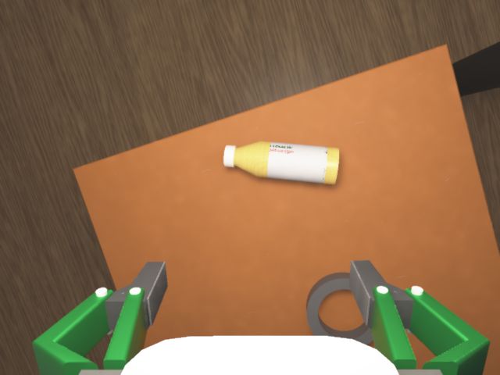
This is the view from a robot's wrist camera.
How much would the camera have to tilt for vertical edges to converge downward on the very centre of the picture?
Roughly 11 deg.
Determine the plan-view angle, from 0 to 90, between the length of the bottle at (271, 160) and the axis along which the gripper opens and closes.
Roughly 6 deg.
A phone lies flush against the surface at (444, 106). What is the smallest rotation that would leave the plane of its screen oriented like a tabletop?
Roughly 0 deg.
